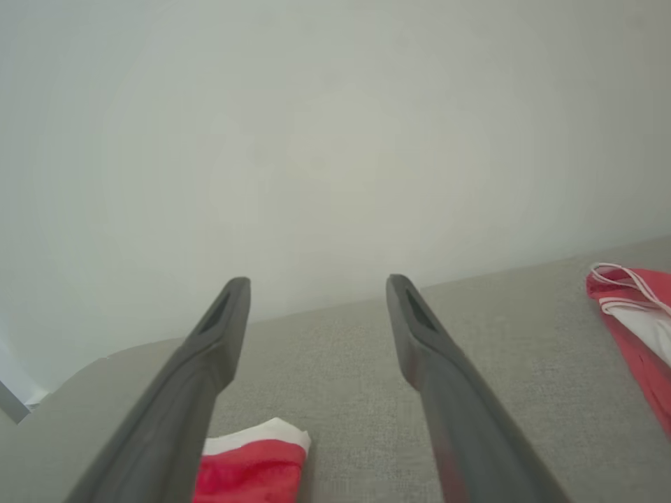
> Can you measure the garment located at (249, 471) to the surface at (325, 246)? Measure in mm. Just the number.
420
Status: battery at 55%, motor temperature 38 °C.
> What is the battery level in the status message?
55%
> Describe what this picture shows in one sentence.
Two dark gripper fingers reach over a grey fabric-like surface with red and white cloth items on it, in front of a plain pale wall.
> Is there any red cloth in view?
Yes, there is red cloth in view.
> Which is further off, the surface at (416, 272) or the surface at (545, 382)?
surface at (416, 272)
> What is the depth value of the garment located at (249, 471)? Measure in mm. Just the number.
209
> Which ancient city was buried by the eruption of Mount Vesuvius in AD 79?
Pompeii
> What is the true 3D distance from the surface at (416, 272) to the surface at (169, 106)? Measure in mm. Just the number.
493
